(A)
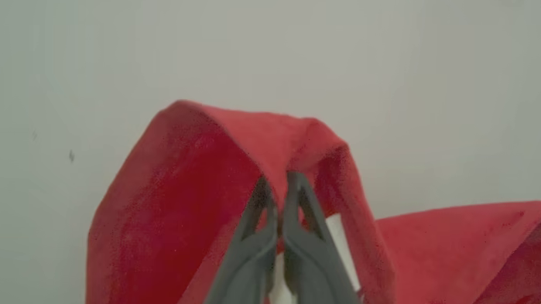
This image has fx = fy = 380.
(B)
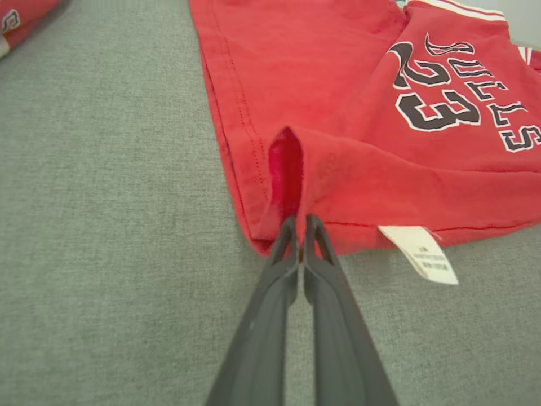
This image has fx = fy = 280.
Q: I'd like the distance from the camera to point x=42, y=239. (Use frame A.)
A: 31.3 cm from the camera.
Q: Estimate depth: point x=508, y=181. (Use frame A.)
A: 50.0 cm.
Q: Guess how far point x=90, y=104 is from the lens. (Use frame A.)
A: Depth: 28.8 cm.
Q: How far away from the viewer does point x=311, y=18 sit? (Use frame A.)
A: 32.4 cm or so.
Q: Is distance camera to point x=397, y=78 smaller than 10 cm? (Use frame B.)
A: Nope
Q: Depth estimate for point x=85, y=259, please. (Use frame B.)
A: I'd estimate 12.3 cm.
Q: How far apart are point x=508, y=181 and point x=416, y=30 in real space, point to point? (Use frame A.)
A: About 26.9 cm apart.
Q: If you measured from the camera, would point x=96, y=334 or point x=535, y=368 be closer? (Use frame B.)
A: Point x=96, y=334, by the look of it.
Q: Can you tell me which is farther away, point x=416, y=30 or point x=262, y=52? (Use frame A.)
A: Looks like point x=416, y=30.
